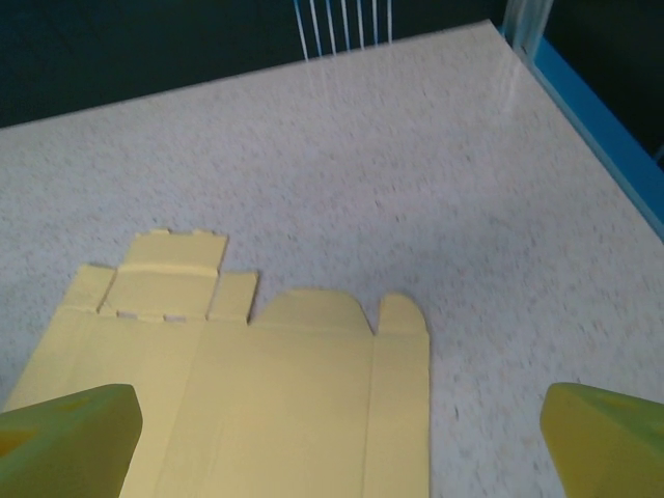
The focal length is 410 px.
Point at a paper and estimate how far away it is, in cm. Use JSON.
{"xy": [294, 404], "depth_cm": 29.2}
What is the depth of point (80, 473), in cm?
7.4
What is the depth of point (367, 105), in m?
0.462
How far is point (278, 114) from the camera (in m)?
0.473
